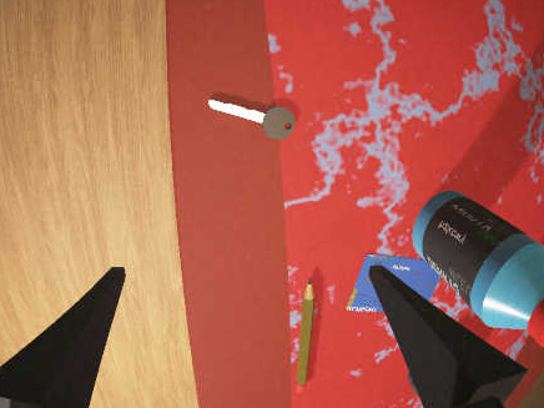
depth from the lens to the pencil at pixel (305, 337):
10 inches.
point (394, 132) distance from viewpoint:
9 inches.
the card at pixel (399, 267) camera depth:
10 inches.
